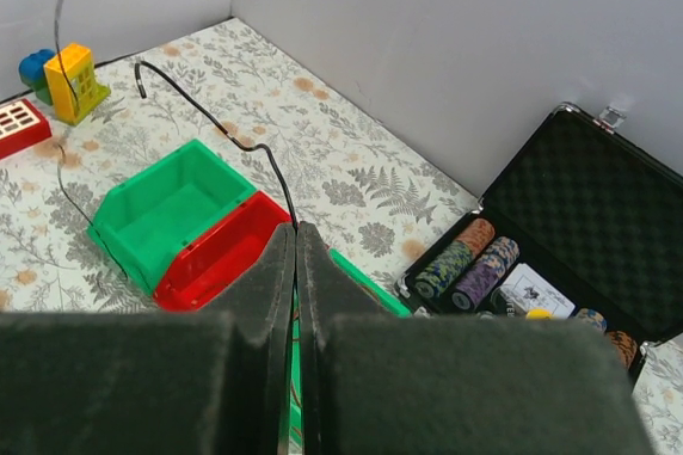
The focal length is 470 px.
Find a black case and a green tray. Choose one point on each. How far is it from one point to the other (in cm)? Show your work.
Black case: at (591, 209), depth: about 63.2 cm
Green tray: at (151, 216), depth: about 64.2 cm
Difference in the image plane: about 60.1 cm
Depth difference = 64.2 - 63.2 = 1.0 cm
Total distance = sqrt(difference in the image plane^2 + depth difference^2) = sqrt(60.1^2 + 1.0^2) = 60.1 cm
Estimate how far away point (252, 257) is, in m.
0.635
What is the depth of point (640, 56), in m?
0.550
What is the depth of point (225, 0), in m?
0.984
